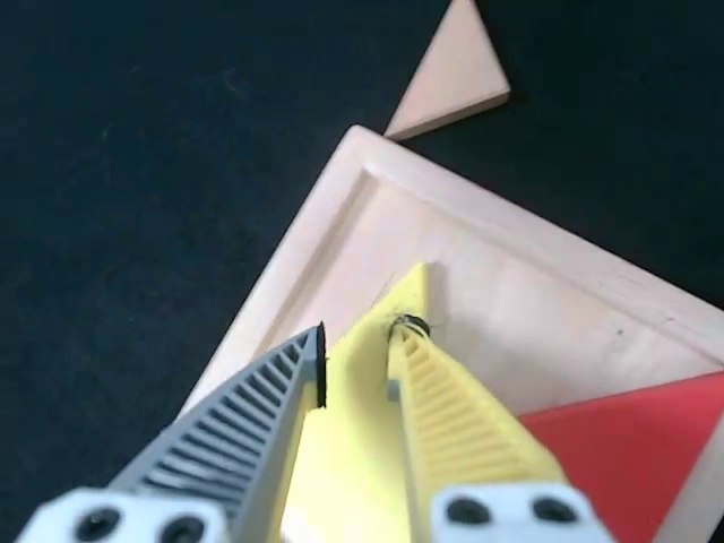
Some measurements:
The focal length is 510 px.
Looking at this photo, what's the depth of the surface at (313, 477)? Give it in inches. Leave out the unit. 5.2
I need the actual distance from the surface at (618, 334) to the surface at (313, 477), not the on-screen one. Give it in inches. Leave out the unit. 3.2
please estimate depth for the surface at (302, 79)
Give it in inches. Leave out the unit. 5.6
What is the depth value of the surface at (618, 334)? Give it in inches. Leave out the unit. 4.7
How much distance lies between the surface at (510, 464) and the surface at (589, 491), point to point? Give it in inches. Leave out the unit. 1.8
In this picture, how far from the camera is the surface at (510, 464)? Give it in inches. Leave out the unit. 3.3
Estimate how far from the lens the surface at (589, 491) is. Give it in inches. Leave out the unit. 4.6
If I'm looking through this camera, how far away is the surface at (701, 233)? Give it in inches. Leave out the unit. 4.7
